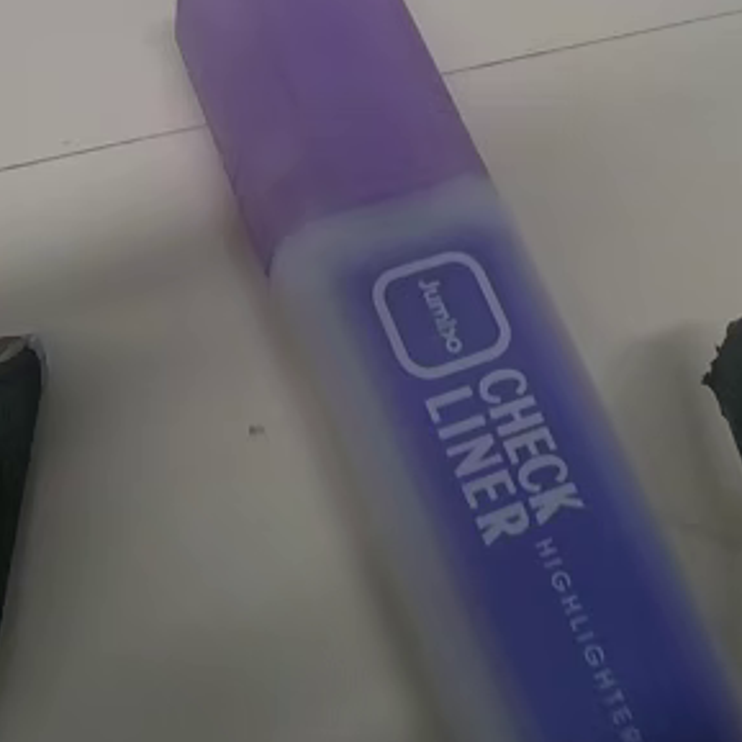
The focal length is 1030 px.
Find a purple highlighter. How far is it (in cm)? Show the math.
Position in the image: (473, 507)
Opposite edges: (360, 505), (593, 392)
Apparent size = √((593 - 360)² + (505 - 392)²) = 259 px
Actual size ≈ 2.5 cm
Depth = focal length × actual size / apparent size = 1030 × 2.5 / 259 = 9.9 cm
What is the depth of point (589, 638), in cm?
8.8
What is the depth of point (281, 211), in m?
0.105
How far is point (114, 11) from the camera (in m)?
0.129
